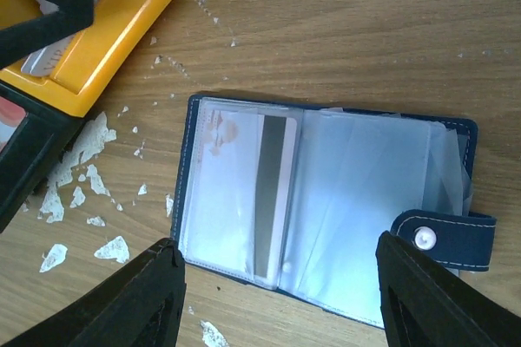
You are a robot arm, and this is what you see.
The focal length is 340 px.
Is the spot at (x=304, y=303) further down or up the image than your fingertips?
down

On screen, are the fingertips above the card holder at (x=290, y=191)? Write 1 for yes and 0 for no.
0

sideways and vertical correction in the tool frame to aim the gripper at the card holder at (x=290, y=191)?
right 5mm / down 29mm

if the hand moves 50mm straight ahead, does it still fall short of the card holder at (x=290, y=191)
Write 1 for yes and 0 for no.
1

